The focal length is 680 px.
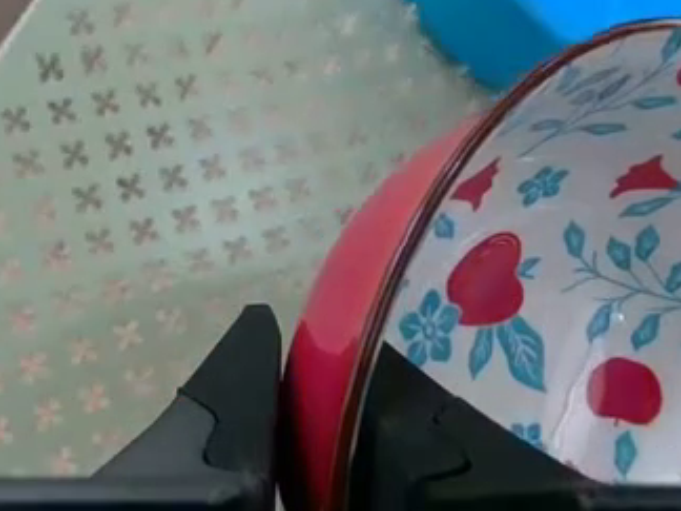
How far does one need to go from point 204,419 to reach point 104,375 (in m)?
0.10

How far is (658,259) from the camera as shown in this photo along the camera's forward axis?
0.15 meters

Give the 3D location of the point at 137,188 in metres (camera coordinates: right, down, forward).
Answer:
(-0.051, -0.017, 0.165)

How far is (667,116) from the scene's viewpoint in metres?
0.13

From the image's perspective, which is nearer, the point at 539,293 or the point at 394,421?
the point at 394,421

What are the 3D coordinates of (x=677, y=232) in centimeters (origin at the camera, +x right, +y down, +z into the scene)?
(6.7, -0.5, 14.8)

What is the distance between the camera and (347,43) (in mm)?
202

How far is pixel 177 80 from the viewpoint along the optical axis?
0.573ft

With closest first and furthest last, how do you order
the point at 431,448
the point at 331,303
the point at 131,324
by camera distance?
the point at 431,448 < the point at 331,303 < the point at 131,324

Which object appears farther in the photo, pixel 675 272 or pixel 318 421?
pixel 675 272

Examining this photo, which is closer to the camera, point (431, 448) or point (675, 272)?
point (431, 448)

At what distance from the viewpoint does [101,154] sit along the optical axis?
161mm

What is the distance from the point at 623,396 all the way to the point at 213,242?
0.10 metres

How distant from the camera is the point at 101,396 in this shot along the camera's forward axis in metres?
0.15

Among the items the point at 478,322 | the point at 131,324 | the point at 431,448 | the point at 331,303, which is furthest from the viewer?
the point at 131,324

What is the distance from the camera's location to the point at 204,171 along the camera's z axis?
0.17m

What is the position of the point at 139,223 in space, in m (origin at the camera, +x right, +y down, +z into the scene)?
(-0.050, -0.008, 0.164)

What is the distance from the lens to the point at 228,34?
18.3 cm

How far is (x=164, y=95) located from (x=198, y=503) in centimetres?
15.3

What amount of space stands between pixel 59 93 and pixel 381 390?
12.1 cm

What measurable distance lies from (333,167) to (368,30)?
1.83 inches

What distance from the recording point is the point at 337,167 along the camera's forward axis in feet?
0.64

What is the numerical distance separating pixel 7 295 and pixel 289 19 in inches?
4.30
